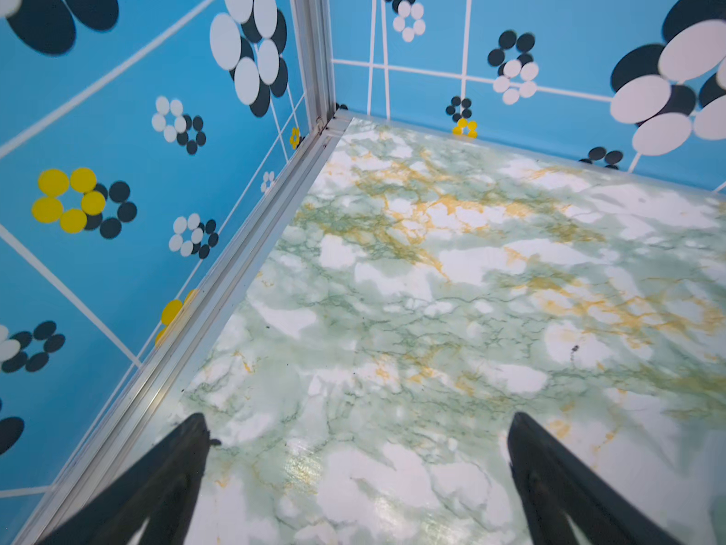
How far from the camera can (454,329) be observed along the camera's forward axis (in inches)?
11.89

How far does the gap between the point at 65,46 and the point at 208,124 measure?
5.20 inches

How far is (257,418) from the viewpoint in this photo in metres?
0.263

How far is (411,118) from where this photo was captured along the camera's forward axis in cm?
48.6

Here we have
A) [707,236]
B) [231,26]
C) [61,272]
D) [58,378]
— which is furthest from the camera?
[707,236]

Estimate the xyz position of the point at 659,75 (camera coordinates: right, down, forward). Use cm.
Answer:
(34.4, -21.5, 35.0)

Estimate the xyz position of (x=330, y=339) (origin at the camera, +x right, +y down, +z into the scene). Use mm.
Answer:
(-30, 58, 297)

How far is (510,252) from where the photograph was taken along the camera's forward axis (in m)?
0.346

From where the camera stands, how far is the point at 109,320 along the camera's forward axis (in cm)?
27.4

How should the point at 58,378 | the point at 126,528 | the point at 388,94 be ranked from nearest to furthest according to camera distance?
the point at 126,528 < the point at 58,378 < the point at 388,94

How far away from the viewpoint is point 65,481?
10.82 inches

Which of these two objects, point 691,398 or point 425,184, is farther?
point 425,184

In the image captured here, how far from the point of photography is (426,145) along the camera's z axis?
17.24 inches

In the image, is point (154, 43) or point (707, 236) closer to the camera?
point (154, 43)

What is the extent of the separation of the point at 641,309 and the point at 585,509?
33.4cm

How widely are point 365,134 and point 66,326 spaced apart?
1.298ft

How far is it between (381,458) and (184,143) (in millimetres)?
321

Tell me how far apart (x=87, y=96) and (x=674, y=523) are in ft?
1.633

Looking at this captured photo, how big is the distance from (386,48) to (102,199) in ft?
1.272

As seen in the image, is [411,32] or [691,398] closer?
[691,398]

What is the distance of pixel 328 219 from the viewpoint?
370 mm

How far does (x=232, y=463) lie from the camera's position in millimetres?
247

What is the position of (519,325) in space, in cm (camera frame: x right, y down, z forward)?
(15.1, 4.6, 30.3)
